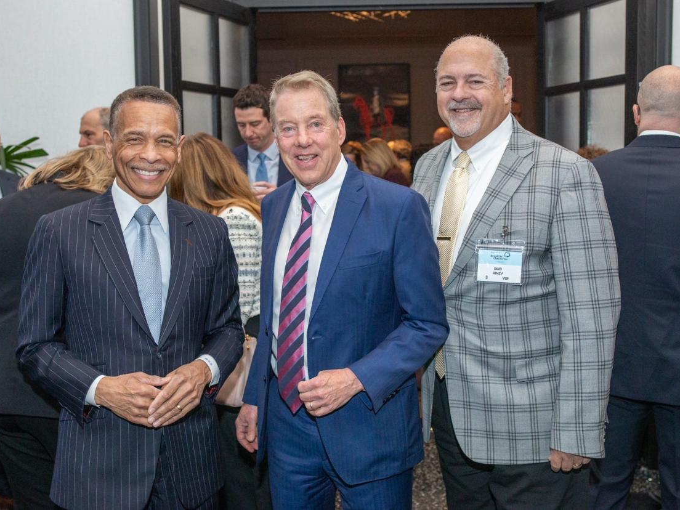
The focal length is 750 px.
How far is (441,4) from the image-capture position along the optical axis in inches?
198

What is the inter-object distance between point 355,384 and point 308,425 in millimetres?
222

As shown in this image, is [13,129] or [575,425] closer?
[575,425]

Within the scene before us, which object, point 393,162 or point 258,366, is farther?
point 393,162

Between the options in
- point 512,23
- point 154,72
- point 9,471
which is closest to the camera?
point 9,471

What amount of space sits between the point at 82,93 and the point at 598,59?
316cm

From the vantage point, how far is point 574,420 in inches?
76.8

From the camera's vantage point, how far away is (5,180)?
4.14 m

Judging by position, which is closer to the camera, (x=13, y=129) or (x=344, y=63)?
(x=13, y=129)

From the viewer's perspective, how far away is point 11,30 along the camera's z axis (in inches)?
178

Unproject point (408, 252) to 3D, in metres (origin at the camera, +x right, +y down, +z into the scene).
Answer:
(0.17, -0.01, 1.85)

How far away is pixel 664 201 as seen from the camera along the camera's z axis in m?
2.63

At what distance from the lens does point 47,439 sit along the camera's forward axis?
2.45 meters

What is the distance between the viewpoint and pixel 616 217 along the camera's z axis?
271 cm

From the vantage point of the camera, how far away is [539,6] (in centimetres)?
506

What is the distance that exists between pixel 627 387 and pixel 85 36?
3.60 metres

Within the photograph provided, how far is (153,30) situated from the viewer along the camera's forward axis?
176 inches

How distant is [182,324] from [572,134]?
3693 mm

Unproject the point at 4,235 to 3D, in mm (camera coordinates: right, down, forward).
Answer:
(-1115, -64, 2477)

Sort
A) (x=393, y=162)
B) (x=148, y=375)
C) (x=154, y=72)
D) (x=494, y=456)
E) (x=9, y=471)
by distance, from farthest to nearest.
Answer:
1. (x=393, y=162)
2. (x=154, y=72)
3. (x=9, y=471)
4. (x=494, y=456)
5. (x=148, y=375)

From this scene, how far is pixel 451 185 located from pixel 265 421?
33.9 inches

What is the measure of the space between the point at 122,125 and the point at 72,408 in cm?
69

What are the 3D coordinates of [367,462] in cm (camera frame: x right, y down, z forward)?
(7, 52, 186)
